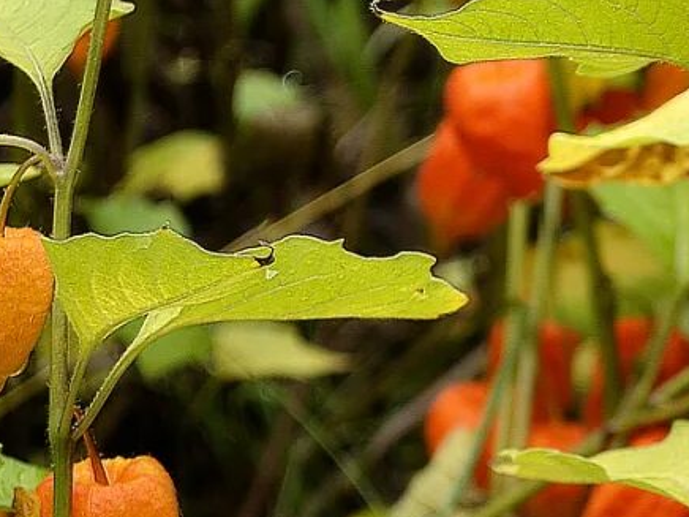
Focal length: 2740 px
(1) The point at [98, 258] is how far from the camera, in centimetres? A rough figure will do.
Solution: 52 centimetres
(2) How far is the point at [98, 258] to the green leaf at [234, 285], in centimetres? A rough figure will do.
Solution: 3 centimetres
(3) How far away from the viewer does the green leaf at [234, 285] sit, in centimetres? A rough figure will do.
Solution: 53 centimetres
(4) Let me know the depth of the point at [386, 285]. Answer in centimetres. A rough figure will do.
Solution: 54 centimetres
